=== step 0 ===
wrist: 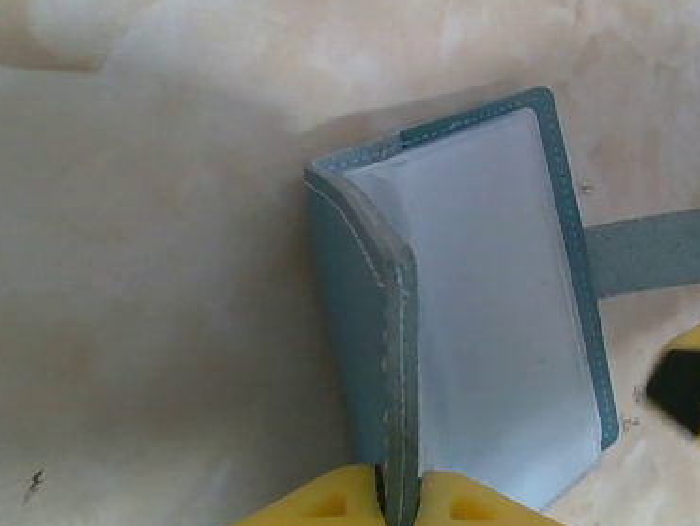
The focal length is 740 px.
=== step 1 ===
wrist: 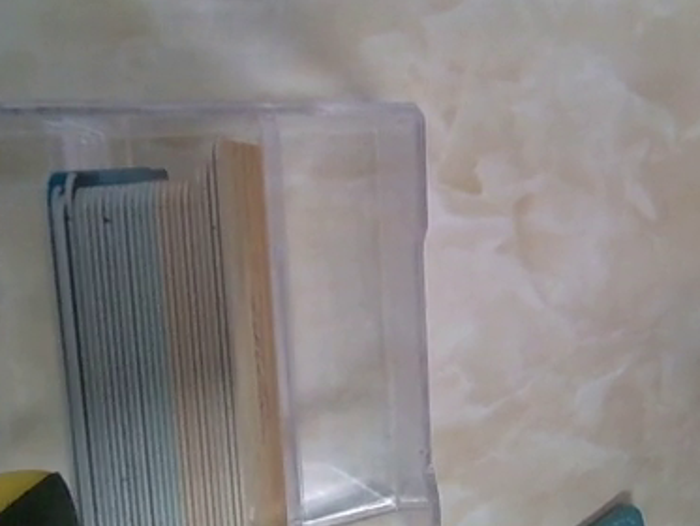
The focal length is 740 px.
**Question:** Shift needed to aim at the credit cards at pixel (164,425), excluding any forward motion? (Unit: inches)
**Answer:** 1.3 left, then 0.2 up

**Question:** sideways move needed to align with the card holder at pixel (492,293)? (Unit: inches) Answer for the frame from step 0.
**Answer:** 0.8 right

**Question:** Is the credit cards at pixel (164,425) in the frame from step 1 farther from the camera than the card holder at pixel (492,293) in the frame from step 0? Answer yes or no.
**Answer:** no

